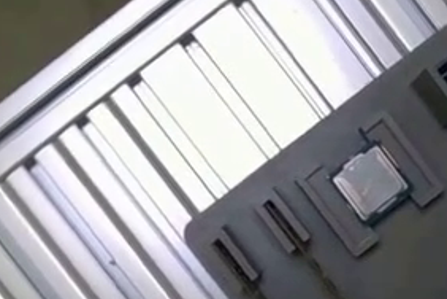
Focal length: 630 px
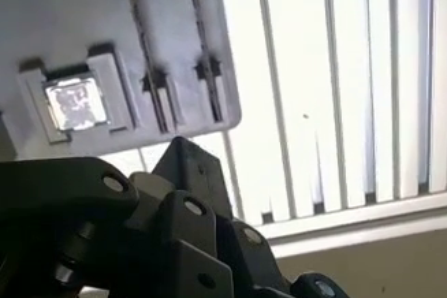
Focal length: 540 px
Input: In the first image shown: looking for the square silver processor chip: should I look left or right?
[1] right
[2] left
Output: 1
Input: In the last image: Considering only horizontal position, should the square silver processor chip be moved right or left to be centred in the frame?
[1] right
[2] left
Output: 1
